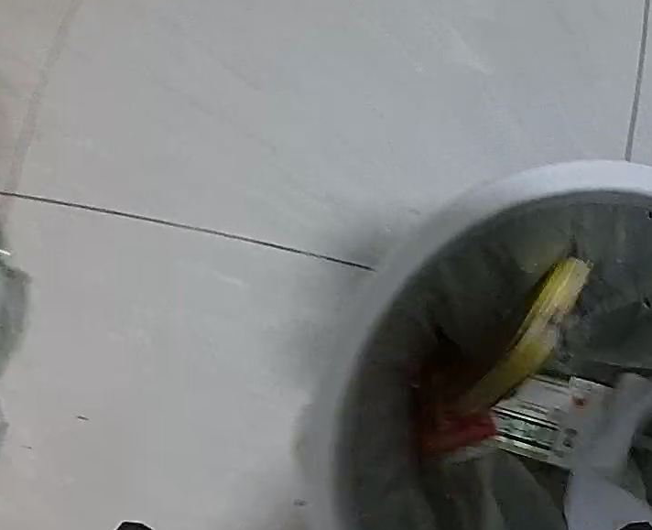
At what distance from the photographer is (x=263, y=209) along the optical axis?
48.6 centimetres

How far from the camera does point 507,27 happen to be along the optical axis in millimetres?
474

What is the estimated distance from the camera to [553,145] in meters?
0.46

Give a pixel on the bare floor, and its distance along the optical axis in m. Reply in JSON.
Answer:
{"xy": [333, 65], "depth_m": 0.490}

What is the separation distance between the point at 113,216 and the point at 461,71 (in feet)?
1.12

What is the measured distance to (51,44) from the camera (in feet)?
1.76

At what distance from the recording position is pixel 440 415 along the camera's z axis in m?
0.35

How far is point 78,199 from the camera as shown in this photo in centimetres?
51.2

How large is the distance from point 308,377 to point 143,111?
298 mm

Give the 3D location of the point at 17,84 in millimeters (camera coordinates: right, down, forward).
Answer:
(-342, -213, 537)

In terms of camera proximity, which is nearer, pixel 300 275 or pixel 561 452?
pixel 561 452

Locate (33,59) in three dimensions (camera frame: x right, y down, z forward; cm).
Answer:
(-32.6, -24.1, 53.7)

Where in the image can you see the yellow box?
(539,330)

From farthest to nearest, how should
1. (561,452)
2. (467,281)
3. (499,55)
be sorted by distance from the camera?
(499,55) → (561,452) → (467,281)

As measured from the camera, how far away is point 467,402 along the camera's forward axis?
344 mm

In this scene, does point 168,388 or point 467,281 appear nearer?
point 467,281

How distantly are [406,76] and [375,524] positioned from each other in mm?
381

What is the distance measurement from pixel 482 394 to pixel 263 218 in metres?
0.25

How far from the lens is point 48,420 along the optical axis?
49.9 centimetres
